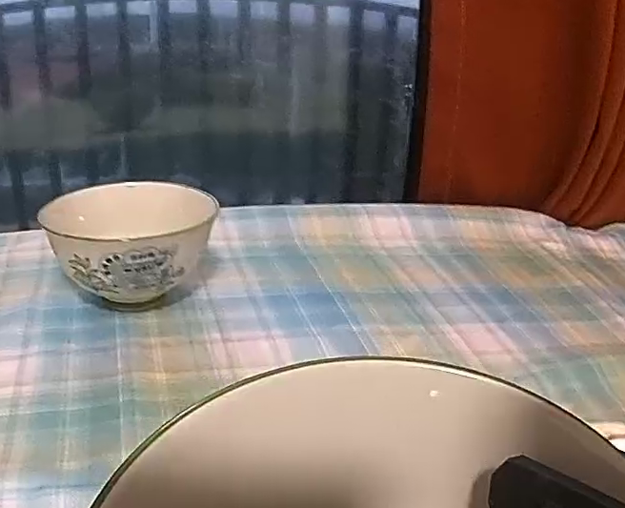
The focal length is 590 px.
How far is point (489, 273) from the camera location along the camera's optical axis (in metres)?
0.536

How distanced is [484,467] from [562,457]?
1.9 cm

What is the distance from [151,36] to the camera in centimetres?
65.3

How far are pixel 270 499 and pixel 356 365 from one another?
0.035 meters

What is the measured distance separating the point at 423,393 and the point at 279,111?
0.649m

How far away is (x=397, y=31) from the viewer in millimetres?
735

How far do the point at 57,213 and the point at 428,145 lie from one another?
1.374 feet

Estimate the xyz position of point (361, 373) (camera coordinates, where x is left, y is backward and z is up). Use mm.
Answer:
(-11, -130, -26)

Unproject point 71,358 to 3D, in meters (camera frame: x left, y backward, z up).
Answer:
(0.148, -0.335, -0.062)

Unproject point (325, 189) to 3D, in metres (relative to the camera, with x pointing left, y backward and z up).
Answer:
(-0.020, -0.805, 0.089)

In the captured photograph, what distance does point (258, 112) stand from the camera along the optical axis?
0.733 metres

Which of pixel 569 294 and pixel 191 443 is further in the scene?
pixel 569 294

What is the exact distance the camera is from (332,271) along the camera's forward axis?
1.606ft

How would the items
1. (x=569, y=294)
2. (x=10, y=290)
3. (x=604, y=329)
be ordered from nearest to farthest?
(x=10, y=290)
(x=604, y=329)
(x=569, y=294)

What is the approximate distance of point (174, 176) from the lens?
73.6 centimetres

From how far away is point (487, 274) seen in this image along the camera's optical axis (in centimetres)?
53.1

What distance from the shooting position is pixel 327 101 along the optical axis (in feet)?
2.468

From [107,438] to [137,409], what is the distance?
1.13 inches

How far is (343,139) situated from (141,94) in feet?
0.869

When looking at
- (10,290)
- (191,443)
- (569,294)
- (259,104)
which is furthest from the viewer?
(259,104)

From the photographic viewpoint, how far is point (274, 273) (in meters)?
0.473

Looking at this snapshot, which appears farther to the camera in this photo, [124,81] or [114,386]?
[124,81]

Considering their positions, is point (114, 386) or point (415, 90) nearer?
point (114, 386)
